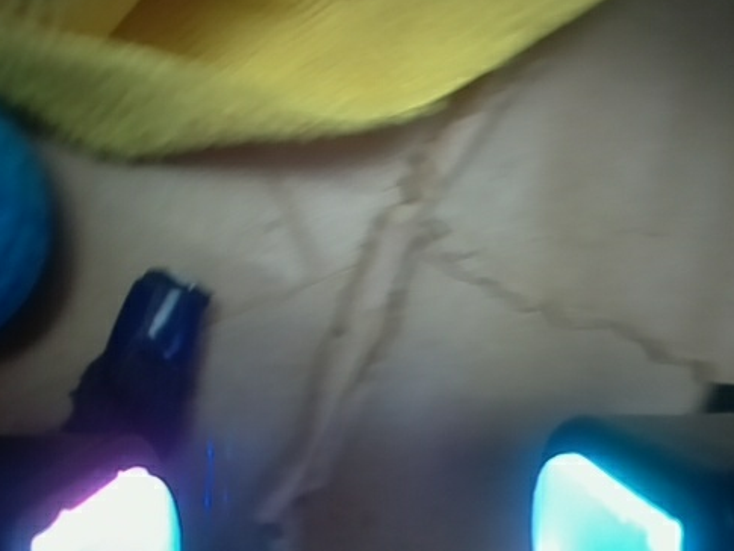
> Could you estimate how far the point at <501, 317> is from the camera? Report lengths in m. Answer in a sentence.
Looking through the camera, the point at <501, 317> is about 0.098 meters away.
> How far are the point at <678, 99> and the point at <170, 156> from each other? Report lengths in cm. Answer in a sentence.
A straight line from the point at <678, 99> to the point at <170, 156> would be 10.7 centimeters long.
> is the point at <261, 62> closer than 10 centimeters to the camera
Yes
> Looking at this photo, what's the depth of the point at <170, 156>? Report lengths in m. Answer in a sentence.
The z-distance from the camera to the point at <170, 156> is 0.093 meters.
